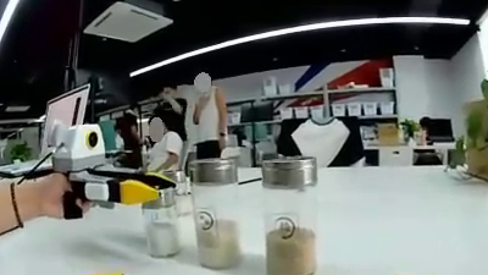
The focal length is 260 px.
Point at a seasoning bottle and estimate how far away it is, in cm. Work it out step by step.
Pixel: (288, 176)
Opposite edges: (265, 218), (315, 218)
Apparent span = 315 - 265 = 50 px
Real span: about 4.8 cm
Depth = focal length * real span / apparent span = 260 * 4.8 / 50 = 25.0 cm
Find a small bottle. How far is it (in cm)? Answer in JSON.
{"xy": [160, 218], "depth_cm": 30.6}
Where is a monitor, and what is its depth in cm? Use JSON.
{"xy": [66, 109], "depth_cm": 72.6}
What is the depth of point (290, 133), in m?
1.431
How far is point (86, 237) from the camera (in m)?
0.363
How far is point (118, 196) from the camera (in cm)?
27.2
